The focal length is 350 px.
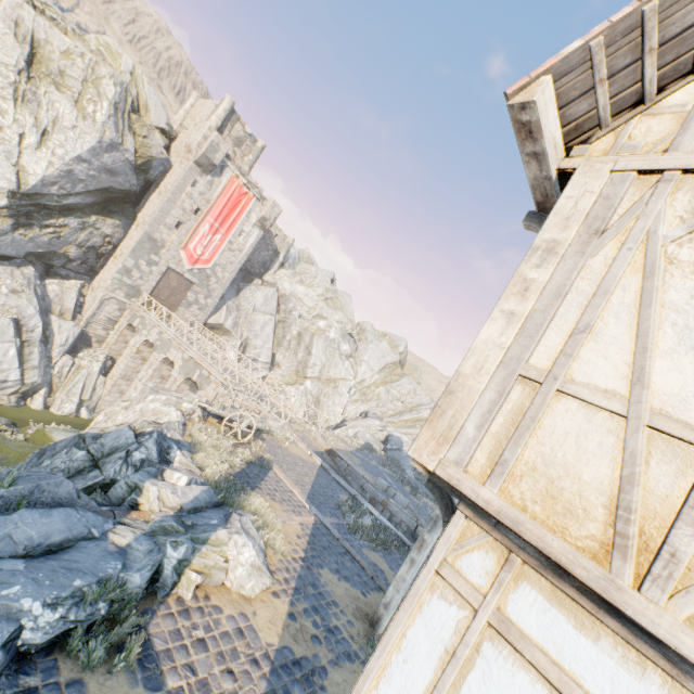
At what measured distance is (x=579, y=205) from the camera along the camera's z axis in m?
2.96

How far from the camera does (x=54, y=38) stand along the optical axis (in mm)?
20781

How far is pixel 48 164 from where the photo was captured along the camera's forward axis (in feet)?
66.7

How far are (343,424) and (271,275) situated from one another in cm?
1904

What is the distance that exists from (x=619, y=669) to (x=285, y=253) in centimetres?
4218

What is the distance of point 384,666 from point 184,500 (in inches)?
240

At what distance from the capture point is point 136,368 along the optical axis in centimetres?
2672

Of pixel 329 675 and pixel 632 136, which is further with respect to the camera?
pixel 329 675

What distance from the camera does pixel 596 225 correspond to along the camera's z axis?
276cm

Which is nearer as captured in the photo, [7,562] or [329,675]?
[7,562]

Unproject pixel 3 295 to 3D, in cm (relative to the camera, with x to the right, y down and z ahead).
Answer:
(-2074, -311, 2097)

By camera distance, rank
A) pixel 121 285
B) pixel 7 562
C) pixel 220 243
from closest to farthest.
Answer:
pixel 7 562, pixel 121 285, pixel 220 243

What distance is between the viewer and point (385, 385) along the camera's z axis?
41.7 meters

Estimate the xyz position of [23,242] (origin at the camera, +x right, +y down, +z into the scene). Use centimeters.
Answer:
(-1979, -640, 2122)

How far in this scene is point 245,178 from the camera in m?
30.6

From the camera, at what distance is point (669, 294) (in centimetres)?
231

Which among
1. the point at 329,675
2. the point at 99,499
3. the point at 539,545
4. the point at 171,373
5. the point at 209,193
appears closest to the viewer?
the point at 539,545

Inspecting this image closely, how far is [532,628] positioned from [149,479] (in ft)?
23.9

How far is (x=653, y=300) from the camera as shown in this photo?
232 centimetres

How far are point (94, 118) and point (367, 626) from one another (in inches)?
1173

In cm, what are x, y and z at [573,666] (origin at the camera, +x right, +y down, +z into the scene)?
(130, 183, 199)

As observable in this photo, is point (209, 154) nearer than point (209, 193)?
Yes

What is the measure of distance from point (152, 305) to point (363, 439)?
2132cm
